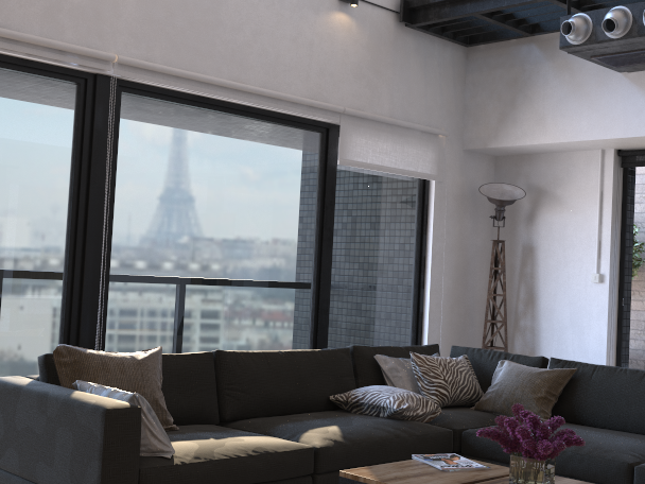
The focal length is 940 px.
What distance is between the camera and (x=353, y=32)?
598 centimetres

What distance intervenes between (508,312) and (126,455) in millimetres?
3973

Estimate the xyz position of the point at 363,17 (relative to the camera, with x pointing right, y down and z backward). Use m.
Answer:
(0.26, -1.45, -6.04)

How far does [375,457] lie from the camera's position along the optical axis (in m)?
4.38

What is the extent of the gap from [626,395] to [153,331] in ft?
8.29

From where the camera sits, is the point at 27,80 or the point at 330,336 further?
the point at 330,336

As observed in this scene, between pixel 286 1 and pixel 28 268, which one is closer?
pixel 28 268

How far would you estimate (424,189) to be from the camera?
21.5 feet

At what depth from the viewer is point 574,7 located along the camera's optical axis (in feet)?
18.6

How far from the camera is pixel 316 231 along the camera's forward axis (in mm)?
5895

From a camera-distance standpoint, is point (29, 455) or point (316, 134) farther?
point (316, 134)

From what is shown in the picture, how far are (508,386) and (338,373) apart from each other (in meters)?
0.94

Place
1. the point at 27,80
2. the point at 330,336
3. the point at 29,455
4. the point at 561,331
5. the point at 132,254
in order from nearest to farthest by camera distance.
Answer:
the point at 29,455
the point at 27,80
the point at 132,254
the point at 330,336
the point at 561,331

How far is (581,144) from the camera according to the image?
6214 mm

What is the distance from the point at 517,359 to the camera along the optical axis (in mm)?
5462

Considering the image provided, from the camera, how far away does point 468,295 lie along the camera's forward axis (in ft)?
22.4

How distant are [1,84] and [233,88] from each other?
130cm

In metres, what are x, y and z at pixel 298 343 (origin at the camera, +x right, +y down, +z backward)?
(-0.15, 0.62, -5.80)

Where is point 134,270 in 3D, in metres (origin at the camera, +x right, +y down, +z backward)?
(-0.99, 0.15, -5.00)

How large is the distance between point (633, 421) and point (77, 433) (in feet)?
9.25

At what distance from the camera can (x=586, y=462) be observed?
4253mm

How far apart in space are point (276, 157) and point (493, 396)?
1.89 m

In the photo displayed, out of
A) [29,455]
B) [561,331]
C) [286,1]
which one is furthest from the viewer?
[561,331]
